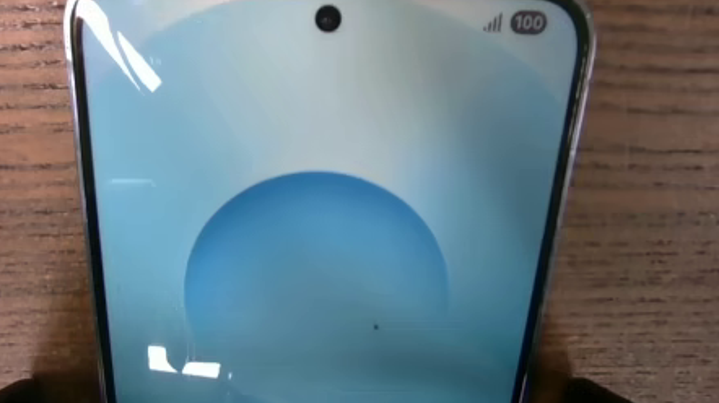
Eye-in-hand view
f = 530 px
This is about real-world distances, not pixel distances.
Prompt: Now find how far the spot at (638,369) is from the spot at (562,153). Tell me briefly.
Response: Just about 46 mm.

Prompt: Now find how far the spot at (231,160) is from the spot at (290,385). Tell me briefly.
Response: Just about 42 mm.

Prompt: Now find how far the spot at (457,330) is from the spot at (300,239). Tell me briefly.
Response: Just about 32 mm.

